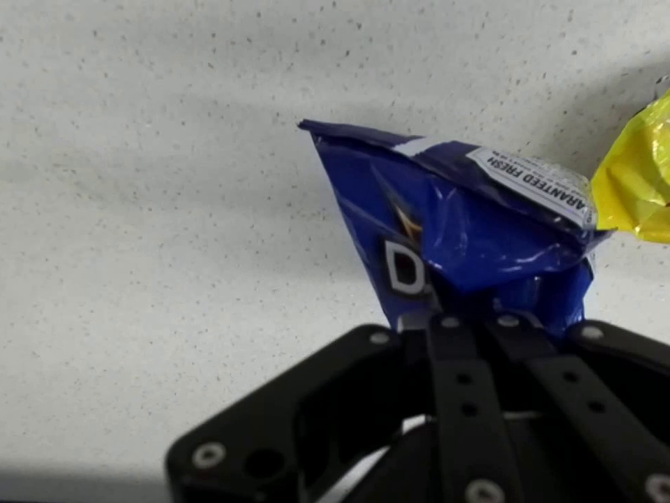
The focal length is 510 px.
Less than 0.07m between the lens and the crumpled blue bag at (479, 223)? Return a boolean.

false

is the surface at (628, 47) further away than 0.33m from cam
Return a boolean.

false

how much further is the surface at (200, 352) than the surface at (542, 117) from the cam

0.127m

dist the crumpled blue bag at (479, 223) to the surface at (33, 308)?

0.361m

